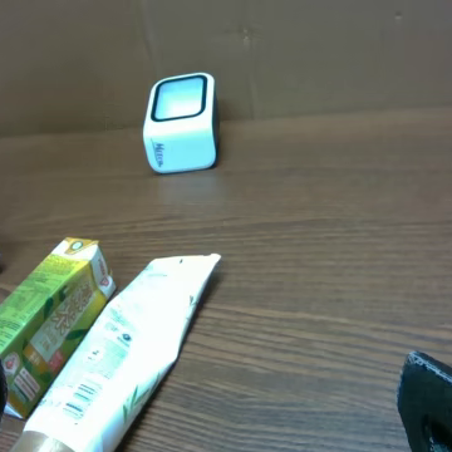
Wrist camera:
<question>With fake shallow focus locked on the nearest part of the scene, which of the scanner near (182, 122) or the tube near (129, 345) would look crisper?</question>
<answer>the tube</answer>
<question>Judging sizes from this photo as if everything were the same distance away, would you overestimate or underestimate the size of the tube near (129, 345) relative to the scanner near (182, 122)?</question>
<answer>overestimate</answer>
